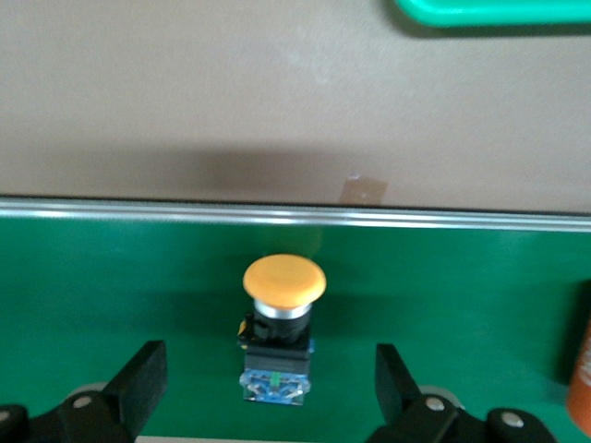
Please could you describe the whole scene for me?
A push-button switch with a yellow cap, a black body and a clear bluish base lies on a green surface, between two black gripper fingers. A shiny metal strip separates the green area from a beige surface above it, which has a small piece of brown tape near the strip. Parts of a green object and an orange object show at the top right and right edges.
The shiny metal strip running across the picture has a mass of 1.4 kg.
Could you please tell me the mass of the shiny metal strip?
1.4 kg
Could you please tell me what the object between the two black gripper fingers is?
A push-button switch with a yellow cap
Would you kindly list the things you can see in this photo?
There is a yellow push-button switch, a green surface, a metal strip, a beige surface with a piece of brown tape, part of a green object, part of an orange object and two black gripper fingers.
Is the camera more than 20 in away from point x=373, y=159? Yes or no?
No
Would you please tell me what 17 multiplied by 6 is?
102
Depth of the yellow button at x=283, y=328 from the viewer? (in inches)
7.4
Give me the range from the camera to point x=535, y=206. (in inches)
9.8
